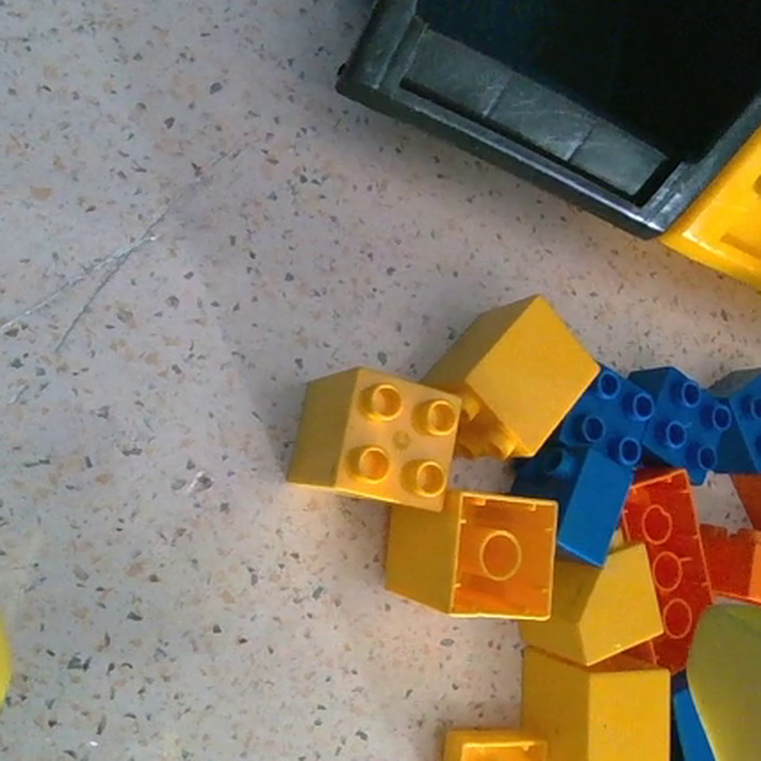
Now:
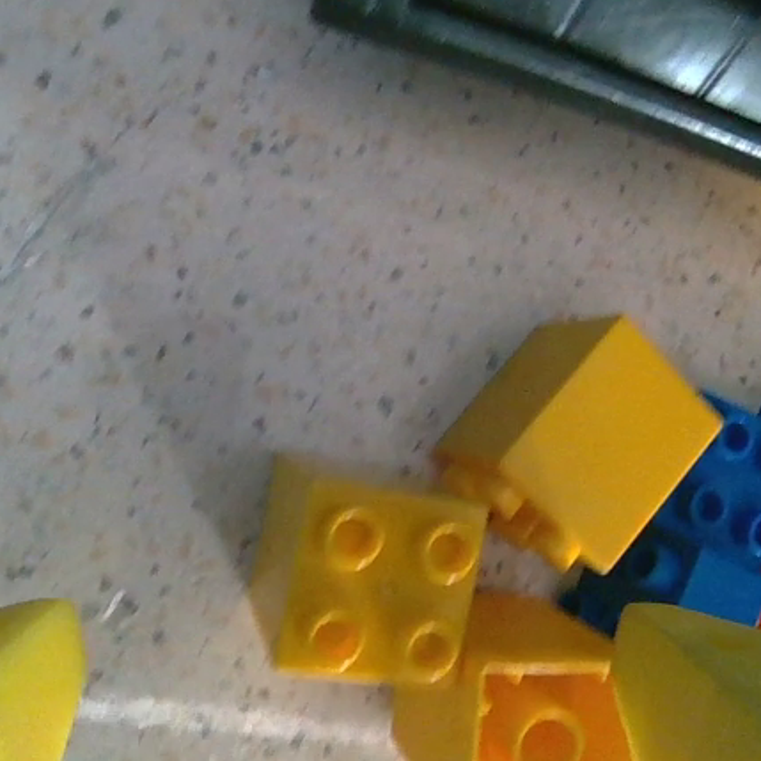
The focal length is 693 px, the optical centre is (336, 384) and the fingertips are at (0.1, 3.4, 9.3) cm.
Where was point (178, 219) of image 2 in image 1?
[251, 220]
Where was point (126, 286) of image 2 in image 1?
[216, 261]
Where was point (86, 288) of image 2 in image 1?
[189, 259]
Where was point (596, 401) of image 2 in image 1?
[525, 344]
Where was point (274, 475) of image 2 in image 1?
[308, 396]
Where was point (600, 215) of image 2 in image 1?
[520, 245]
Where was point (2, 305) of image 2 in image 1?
[133, 265]
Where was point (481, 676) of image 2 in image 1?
[460, 498]
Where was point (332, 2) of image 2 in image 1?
[354, 82]
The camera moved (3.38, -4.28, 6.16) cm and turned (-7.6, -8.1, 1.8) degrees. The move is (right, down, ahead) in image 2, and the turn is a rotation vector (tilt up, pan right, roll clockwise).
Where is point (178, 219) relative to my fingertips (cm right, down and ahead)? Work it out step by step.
In image 1: (251, 220)
Lens distortion: small
Without the rotation = (251, 220) rotated by (7.6, 8.1, -1.8) degrees = (341, 122)
Parallax in x = 341 - 178 = 163 px
Pixels from centre = 341 - 336 = 5 px
Depth = (focal length * move right - pixels from centre * move ahead) / parallax = (693 * 3.38 - 5 * 6.16) / 163 = (2342.34 - 30.8) / 163 = 2311.54 / 163 = 14.2 cm
Right of the camera = (x - centre x) * depth / focal length = (178 - 336) * 14.2 / 693 = -3.2 cm
Down from the camera = (y - centre y) * depth / focal length = (219 - 384) * 14.2 / 693 = -3.4 cm
Offset = (right, down, depth) - fingertips = (-3.2, -3.4, 14.2) - (0.1, 3.4, 9.3) = (-3.3, -6.8, 4.9) cm
Would the fingertips close on that exact spot? no
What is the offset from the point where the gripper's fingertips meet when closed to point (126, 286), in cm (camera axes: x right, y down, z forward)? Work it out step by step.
In image 1: (216, 261)
Lens distortion: small
Without the rotation = (216, 261) rotated by (7.6, 8.1, -1.8) degrees = (308, 168)
Parallax in x = 308 - 126 = 182 px
Pixels from centre = 308 - 336 = -28 px
Depth = (focal length * move right - pixels from centre * move ahead) / parallax = (693 * 3.38 - (-28) * 6.16) / 182 = (2342.34 - (-172.48)) / 182 = 2514.82 / 182 = 13.8 cm
Right of the camera = (x - centre x) * depth / focal length = (126 - 336) * 13.8 / 693 = -4.2 cm
Down from the camera = (y - centre y) * depth / focal length = (286 - 384) * 13.8 / 693 = -2.0 cm
Offset = (right, down, depth) - fingertips = (-4.2, -2.0, 13.8) - (0.1, 3.4, 9.3) = (-4.3, -5.4, 4.5) cm
Would the fingertips close on that exact spot? no
